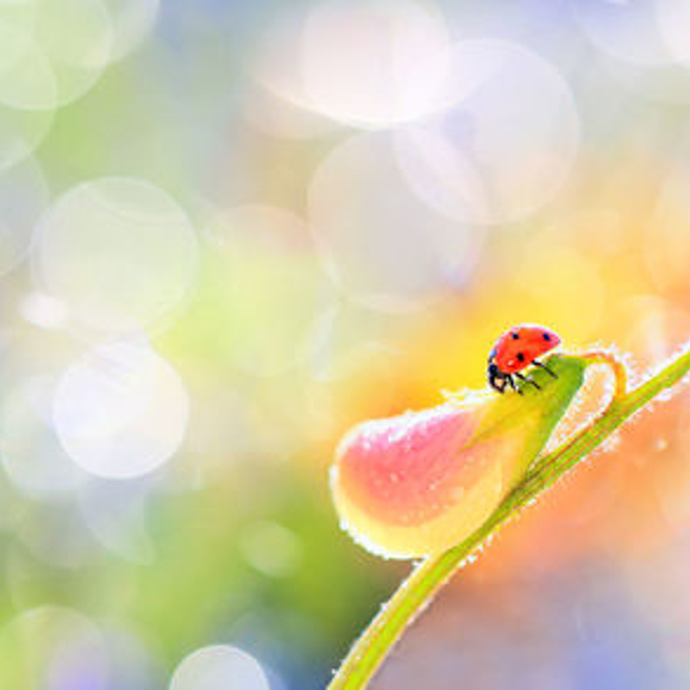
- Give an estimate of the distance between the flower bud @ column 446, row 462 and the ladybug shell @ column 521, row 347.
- about 2.1 centimetres
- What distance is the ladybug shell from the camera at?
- about 16.5 centimetres
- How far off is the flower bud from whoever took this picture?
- about 14.7 centimetres
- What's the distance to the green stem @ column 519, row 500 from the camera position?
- about 14.5 centimetres
